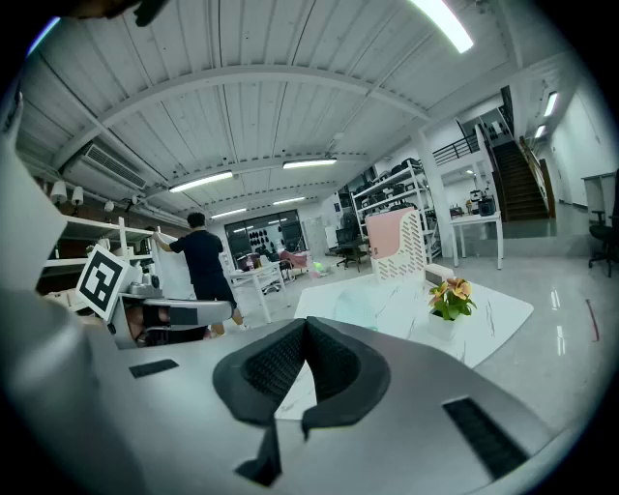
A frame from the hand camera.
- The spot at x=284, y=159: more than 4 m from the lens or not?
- Nope.
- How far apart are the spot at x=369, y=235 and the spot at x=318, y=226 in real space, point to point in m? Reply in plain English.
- That's roughly 3.92 m.
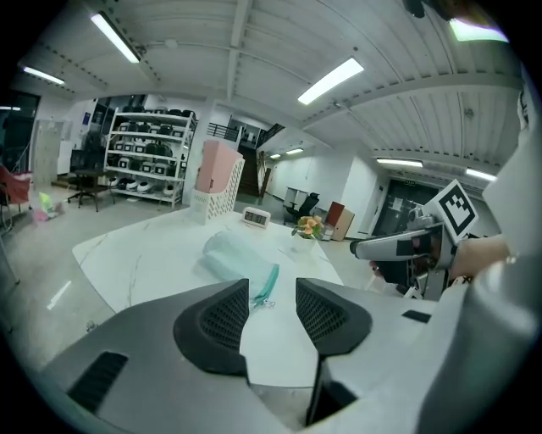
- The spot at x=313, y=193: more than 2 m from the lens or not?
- Yep.
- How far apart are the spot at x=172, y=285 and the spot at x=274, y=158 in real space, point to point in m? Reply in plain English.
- That's roughly 5.89 m.
